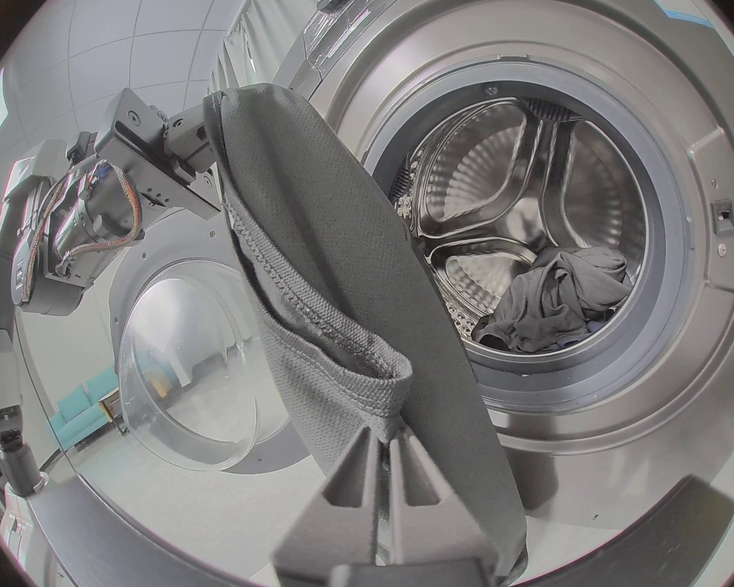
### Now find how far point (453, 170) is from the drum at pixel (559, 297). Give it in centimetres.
That's roughly 35 cm.

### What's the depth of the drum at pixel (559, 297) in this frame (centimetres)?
That's 22 cm.

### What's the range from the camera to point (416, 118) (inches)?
I'd say 6 in.

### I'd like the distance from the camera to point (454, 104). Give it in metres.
I'd say 0.15 m.

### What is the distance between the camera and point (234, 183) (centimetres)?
9 cm.

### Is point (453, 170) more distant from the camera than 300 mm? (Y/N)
Y

